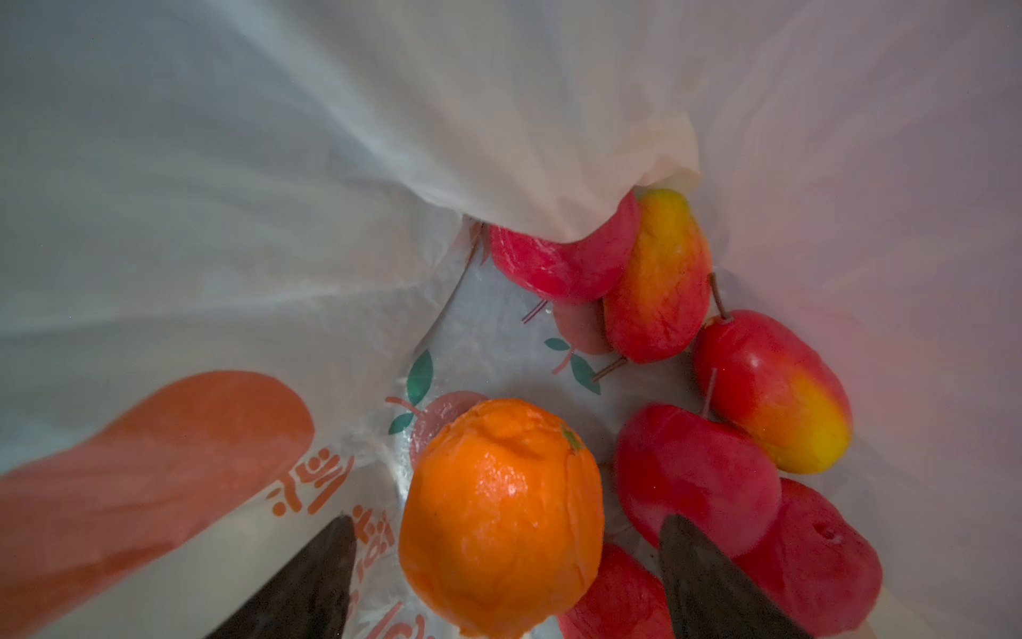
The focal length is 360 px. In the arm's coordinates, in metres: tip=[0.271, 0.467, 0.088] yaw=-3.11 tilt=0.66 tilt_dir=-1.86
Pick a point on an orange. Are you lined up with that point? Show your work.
Orange: pixel (501, 515)
Where the gripper would land if lowered straight down: (503, 523)
Gap right in the image ≈ 0.000 m
Gap up in the image ≈ 0.002 m
Image right, in the arm's axes = (cos(yaw), sin(yaw)) = (cos(-3.11), sin(-3.11)) = (-1.000, -0.032)
Image up, in the arm's axes = (-sin(yaw), cos(yaw)) = (0.032, -1.000)
Move = gap right × image right + gap up × image up = 0.000 × (-1.000, -0.032) + 0.002 × (0.032, -1.000) = (0.000, -0.002) m
Goal = tip + move = (0.271, 0.467) + (0.000, -0.002) = (0.271, 0.465) m
Length of the move = √(0.000² + (-0.002)²) = 0.002 m
Lined up (within 0.02 m)? 0.002 < 0.02, so yes
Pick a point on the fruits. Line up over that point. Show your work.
Fruits: pixel (696, 475)
Where the gripper would land if lowered straight down: (503, 523)
Gap right in the image ≈ 0.076 m
Gap up in the image ≈ 0.007 m
Image right, in the arm's axes = (cos(yaw), sin(yaw)) = (cos(-3.11), sin(-3.11)) = (-1.000, -0.032)
Image up, in the arm's axes = (-sin(yaw), cos(yaw)) = (0.032, -1.000)
Move = gap right × image right + gap up × image up = 0.076 × (-1.000, -0.032) + 0.007 × (0.032, -1.000) = (-0.076, -0.009) m
Goal = tip + move = (0.271, 0.467) + (-0.076, -0.009) = (0.195, 0.458) m
Length of the move = √((-0.076)² + (-0.009)²) = 0.077 m
Lined up before moving (within 0.02 m)? 0.077 ≥ 0.02, so no
